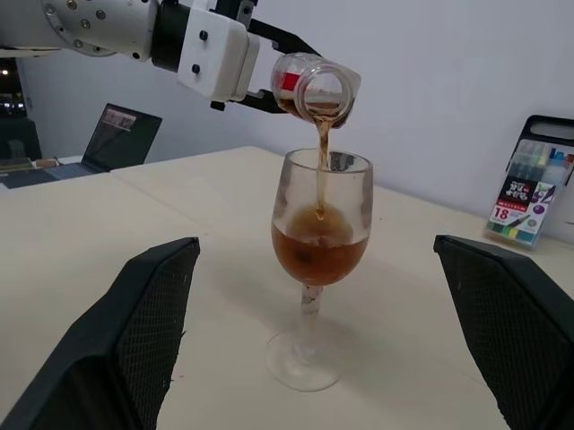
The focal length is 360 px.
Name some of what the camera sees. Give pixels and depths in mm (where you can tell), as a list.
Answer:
- laptop (112,134): 1110 mm
- marker case (528,184): 502 mm
- bottle (314,84): 222 mm
- wine glass (316,270)
- table (107,224)
- drink (319,251): 225 mm

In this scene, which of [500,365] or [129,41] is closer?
[500,365]

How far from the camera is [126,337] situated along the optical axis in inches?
2.40

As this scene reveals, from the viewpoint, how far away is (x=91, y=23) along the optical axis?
0.737 feet

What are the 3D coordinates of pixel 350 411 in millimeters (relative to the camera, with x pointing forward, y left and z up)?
(250, -49, -141)

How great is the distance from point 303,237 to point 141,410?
0.17m

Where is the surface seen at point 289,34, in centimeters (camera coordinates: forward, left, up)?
(26.0, -0.6, 13.4)

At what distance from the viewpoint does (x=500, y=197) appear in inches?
20.40

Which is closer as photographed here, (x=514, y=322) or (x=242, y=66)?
(x=514, y=322)

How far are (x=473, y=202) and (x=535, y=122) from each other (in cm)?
15.5

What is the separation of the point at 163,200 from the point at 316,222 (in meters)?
0.41

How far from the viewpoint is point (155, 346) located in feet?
0.23

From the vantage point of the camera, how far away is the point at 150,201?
56.0 centimetres

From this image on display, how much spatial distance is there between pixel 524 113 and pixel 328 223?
49.4 cm

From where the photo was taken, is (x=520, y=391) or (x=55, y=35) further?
(x=55, y=35)

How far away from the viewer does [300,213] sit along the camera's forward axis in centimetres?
22.2

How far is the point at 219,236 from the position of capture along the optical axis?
47.0 cm

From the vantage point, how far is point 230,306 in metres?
0.34
